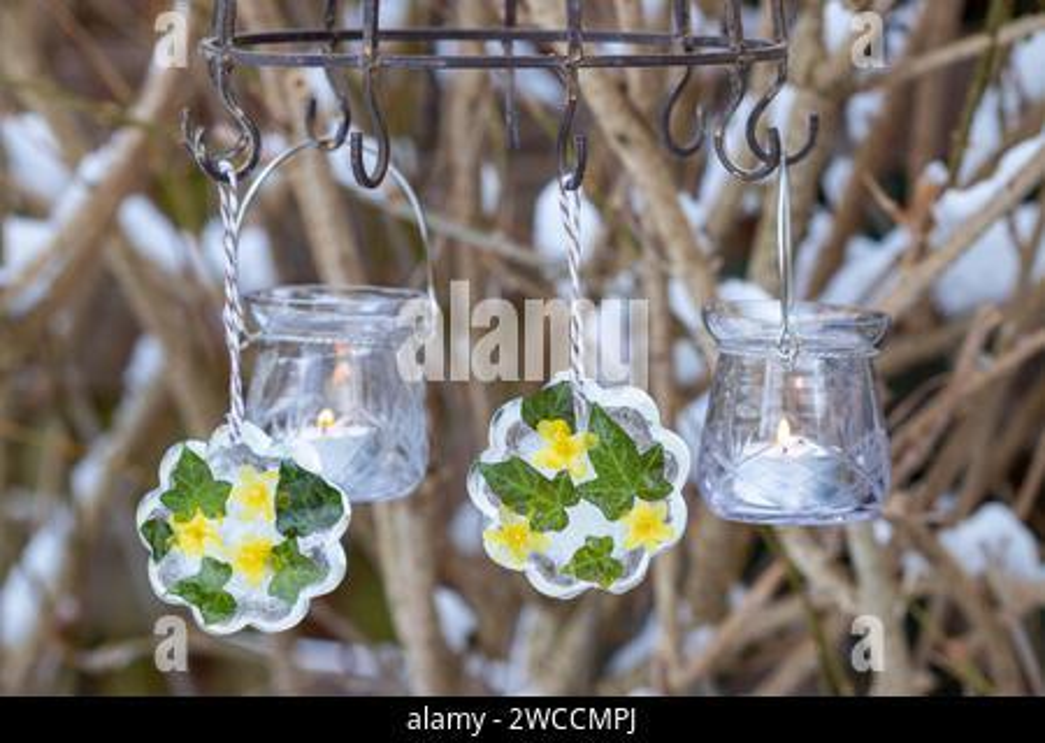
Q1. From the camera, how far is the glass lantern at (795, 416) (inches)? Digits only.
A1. 39.5

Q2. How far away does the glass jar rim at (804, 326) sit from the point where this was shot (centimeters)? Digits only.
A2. 101.6

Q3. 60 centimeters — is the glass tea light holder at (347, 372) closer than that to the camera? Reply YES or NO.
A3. NO

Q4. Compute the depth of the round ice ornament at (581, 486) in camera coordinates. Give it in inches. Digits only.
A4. 37.4

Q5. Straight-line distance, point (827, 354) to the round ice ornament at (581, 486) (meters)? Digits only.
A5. 0.114

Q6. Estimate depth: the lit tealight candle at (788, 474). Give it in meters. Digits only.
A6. 0.992

